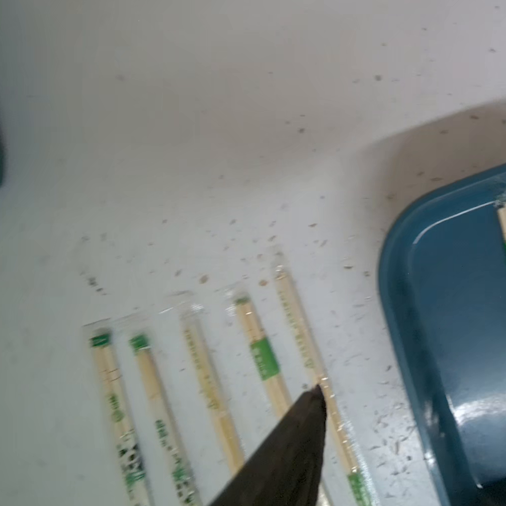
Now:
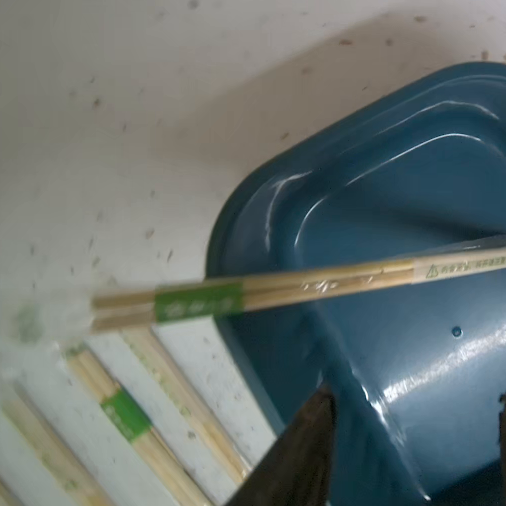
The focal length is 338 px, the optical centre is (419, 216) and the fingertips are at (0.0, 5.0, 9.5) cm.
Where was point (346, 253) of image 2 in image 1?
[446, 270]
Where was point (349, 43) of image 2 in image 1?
[477, 118]
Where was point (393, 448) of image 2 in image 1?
[458, 436]
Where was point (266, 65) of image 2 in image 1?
[417, 123]
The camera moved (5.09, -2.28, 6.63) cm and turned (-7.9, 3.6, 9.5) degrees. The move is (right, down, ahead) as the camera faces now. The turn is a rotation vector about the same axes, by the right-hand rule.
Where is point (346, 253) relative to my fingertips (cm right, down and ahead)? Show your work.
Match in image 1: (446, 270)
Lens distortion: small
Without the rotation = (446, 270) rotated by (7.9, -3.6, -9.5) degrees = (429, 220)
Parallax in x = 429 − 346 = 83 px
Pixels from centre = 429 − 419 = 10 px
Depth = (focal length × move right − pixels from centre × move ahead) / parallax = (338 × 5.09 − 10 × 6.63) / 83 = (1720.42 − 66.3) / 83 = 1654.12 / 83 = 19.9 cm
Right of the camera ≈ -4.3 cm
Down from the camera ≈ 2.0 cm
From the fingertips = (right, down, depth) − fingertips = (-4.3, 2.0, 19.9) − (0.0, 5.0, 9.5) = (-4.3, -3.0, 10.4) cm
Is that point where the fingertips would close? no
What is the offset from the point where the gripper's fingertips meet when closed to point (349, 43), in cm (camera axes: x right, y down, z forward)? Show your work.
Match in image 1: (477, 118)
Lens distortion: small
Without the rotation = (477, 118) rotated by (7.9, -3.6, -9.5) degrees = (436, 59)
Parallax in x = 436 − 349 = 87 px
Pixels from centre = 436 − 419 = 17 px
Depth = (focal length × move right − pixels from centre × move ahead) / parallax = (338 × 5.09 − 17 × 6.63) / 87 = (1720.42 − 112.71) / 87 = 1607.71 / 87 = 18.5 cm
Right of the camera ≈ -3.8 cm
Down from the camera ≈ -8.9 cm
From the fingertips = (right, down, depth) − fingertips = (-3.8, -8.9, 18.5) − (0.0, 5.0, 9.5) = (-3.8, -13.9, 9.0) cm
Is that point where the fingertips would close? no
